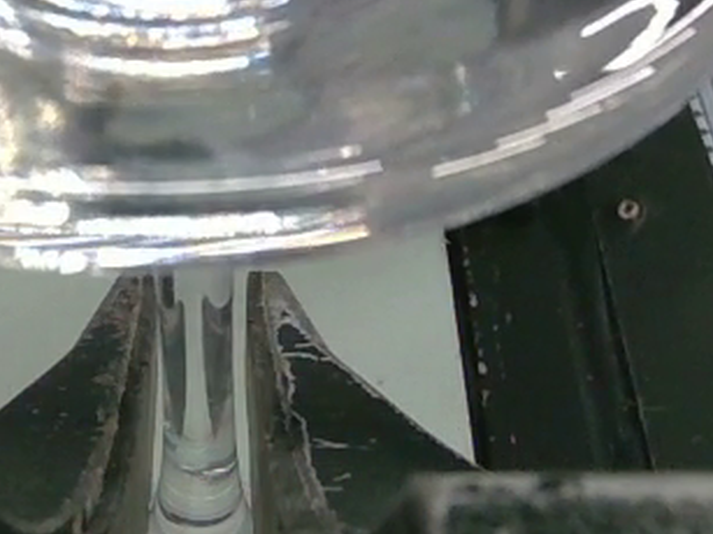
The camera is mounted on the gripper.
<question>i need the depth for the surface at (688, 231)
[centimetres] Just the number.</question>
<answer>46.2</answer>
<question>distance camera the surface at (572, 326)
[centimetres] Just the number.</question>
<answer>45.0</answer>
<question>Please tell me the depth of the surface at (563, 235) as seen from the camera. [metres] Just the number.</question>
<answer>0.471</answer>
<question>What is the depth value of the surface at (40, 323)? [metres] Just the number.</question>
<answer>0.485</answer>
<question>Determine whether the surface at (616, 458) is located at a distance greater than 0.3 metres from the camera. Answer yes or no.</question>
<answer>Yes</answer>
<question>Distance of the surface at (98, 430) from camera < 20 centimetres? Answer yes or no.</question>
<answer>Yes</answer>
